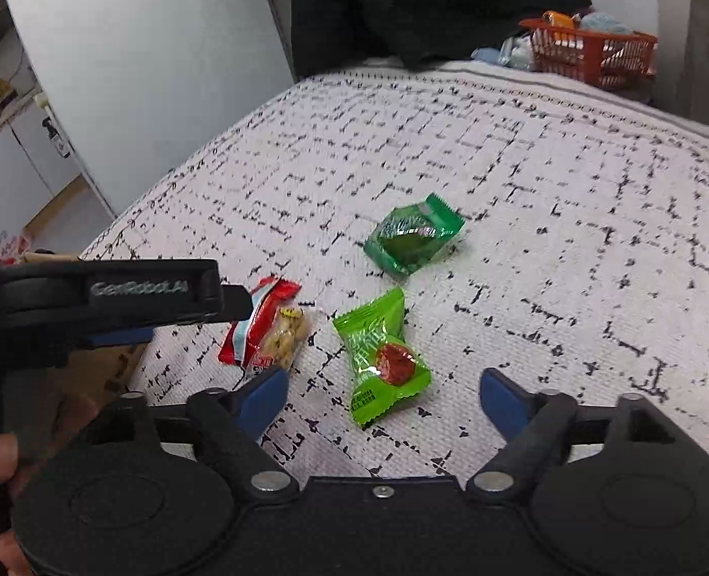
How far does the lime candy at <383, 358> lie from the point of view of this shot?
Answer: It's roughly 6.9 in from the lens.
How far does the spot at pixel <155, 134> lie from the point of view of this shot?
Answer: It's roughly 46.2 in from the lens.
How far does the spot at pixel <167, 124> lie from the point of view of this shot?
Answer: It's roughly 46.7 in from the lens.
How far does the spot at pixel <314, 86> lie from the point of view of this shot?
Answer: It's roughly 19.1 in from the lens.
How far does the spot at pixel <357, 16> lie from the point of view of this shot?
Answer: It's roughly 16.6 in from the lens.
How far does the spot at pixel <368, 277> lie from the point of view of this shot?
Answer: It's roughly 9.7 in from the lens.
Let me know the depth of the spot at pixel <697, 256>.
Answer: About 6.7 in from the camera.
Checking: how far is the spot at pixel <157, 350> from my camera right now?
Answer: Its depth is about 10.4 in.
